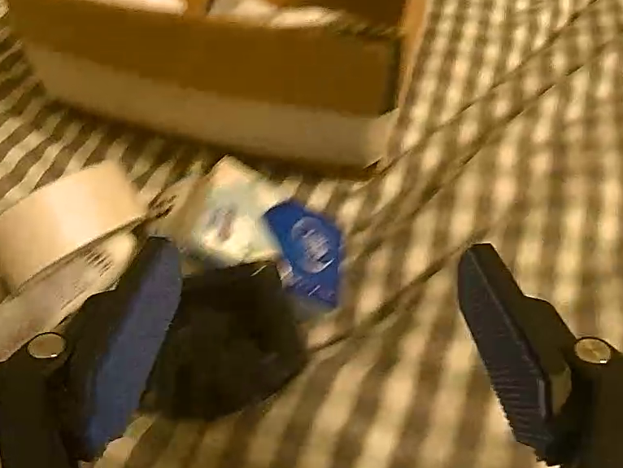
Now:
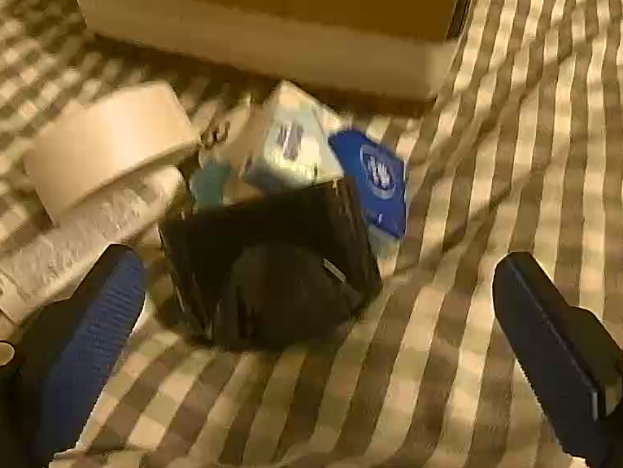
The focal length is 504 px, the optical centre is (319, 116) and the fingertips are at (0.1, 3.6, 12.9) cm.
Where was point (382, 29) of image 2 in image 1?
[316, 105]
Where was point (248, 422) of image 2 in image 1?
out of view
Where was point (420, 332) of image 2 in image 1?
[336, 410]
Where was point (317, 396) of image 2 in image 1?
[240, 463]
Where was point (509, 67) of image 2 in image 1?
[458, 125]
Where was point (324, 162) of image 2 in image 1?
[257, 241]
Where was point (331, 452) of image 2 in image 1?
out of view
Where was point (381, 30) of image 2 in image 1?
[315, 106]
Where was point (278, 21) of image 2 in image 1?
[221, 96]
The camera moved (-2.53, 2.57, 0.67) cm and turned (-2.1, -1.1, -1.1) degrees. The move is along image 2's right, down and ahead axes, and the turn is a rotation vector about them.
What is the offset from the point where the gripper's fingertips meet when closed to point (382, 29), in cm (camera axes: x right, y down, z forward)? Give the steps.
Match in image 1: (316, 105)
Lens distortion: small
With the camera's turn undone = (316, 105) rotated by (2.1, 1.1, 1.1) degrees = (326, 87)
Shift in y = 87 - 29 = 58 px
Pixels from centre = 87 - 116 = -29 px
Depth = (focal length * move down - pixels from centre * move ahead) / shift = (504 * 2.57 - (-29) * 0.67) / 58 = (1295.28 - (-19.43)) / 58 = 1314.71 / 58 = 22.7 cm
Right of the camera = (x - centre x) * depth / focal length = (382 - 319) * 22.7 / 504 = 2.8 cm
Down from the camera = (y - centre y) * depth / focal length = (29 - 116) * 22.7 / 504 = -3.9 cm
Offset = (right, down, depth) - fingertips = (2.8, -3.9, 22.7) - (0.1, 3.6, 12.9) = (2.7, -7.5, 9.8) cm
Would the fingertips close on that exact spot? no
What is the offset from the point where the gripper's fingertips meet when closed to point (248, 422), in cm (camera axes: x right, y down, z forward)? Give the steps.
Match in image 1: out of view, so can't triangulate
Estimated depth ≈ 13.1 cm
Right of the camera ≈ -2.2 cm
Down from the camera ≈ 9.3 cm
Offset = (right, down, depth) - fingertips = (-2.2, 9.3, 13.1) - (0.1, 3.6, 12.9) = (-2.3, 5.7, 0.2) cm
Would the fingertips close on that exact spot? no
